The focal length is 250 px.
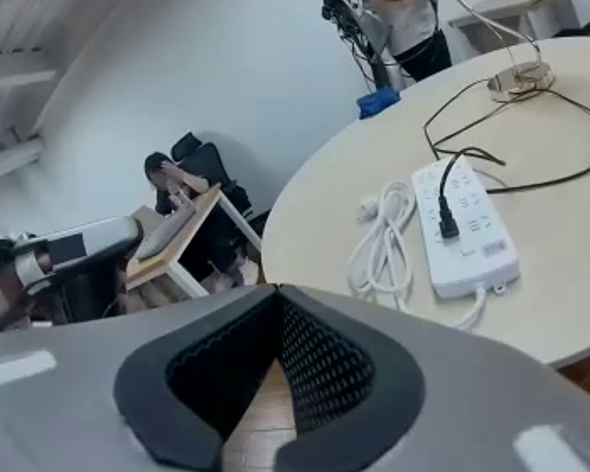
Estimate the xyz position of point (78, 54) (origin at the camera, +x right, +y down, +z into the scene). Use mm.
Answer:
(-2057, -1556, 1500)

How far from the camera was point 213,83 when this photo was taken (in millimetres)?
1680

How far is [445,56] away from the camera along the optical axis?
910 millimetres

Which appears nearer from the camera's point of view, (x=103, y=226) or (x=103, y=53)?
(x=103, y=226)

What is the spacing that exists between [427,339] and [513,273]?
204 millimetres

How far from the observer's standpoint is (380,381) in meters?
0.062

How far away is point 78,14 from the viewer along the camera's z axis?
47.60 inches

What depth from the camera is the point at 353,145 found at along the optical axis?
0.705 meters

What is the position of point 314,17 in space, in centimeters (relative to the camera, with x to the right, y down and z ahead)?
(15.7, -152.7, 137.2)

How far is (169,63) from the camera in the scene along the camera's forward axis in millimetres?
1582

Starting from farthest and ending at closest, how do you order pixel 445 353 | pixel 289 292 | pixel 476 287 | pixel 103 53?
pixel 103 53 → pixel 476 287 → pixel 289 292 → pixel 445 353

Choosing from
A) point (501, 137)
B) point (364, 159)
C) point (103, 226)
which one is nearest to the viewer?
point (103, 226)

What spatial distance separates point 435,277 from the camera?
9.35 inches

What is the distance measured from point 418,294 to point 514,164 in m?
0.232

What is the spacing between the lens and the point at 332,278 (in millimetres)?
371

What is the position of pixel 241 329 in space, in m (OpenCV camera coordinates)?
(-0.018, 0.034, 0.091)

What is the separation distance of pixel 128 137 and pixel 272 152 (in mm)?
1367

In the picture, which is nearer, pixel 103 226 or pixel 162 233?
pixel 103 226

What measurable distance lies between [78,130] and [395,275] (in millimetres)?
2990

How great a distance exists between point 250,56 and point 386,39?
111.1 centimetres

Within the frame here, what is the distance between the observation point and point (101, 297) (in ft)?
0.618

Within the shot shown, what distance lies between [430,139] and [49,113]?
3.328 m

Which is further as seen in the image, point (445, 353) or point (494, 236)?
point (494, 236)
